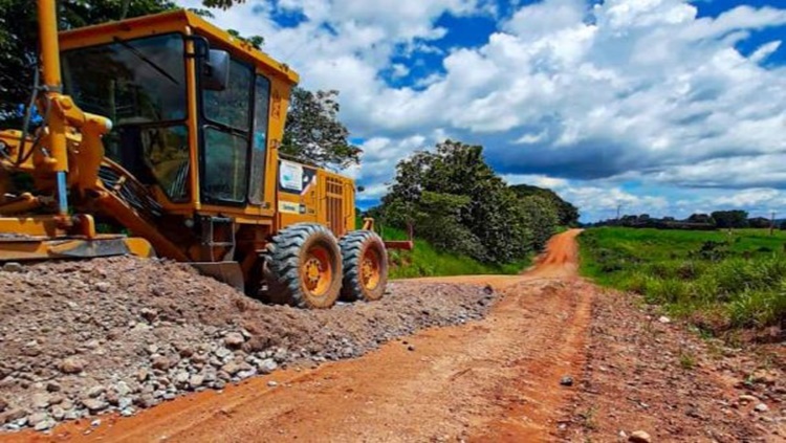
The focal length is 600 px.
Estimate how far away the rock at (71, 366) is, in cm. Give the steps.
Opposite edges: (58, 364), (84, 365)
Real size ≈ 16.3 cm
Size in the image = √((84 - 58)² + (365 - 364)²) = 26 px
Distance = focal length × real size / size in the image = 600 × 16.3 / 26 = 376.2 cm
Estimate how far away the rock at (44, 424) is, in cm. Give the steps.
Opposite edges: (34, 429), (54, 419)
Real size ≈ 12.0 cm
Size in the image = √((54 - 34)² + (429 - 419)²) = 22 px
Distance = focal length × real size / size in the image = 600 × 12.0 / 22 = 327.3 cm
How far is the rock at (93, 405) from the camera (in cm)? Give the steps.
Opposite edges: (81, 404), (108, 404)
Real size ≈ 15.3 cm
Size in the image = 108 - 81 = 27 px
Distance = focal length × real size / size in the image = 600 × 15.3 / 27 = 340.0 cm
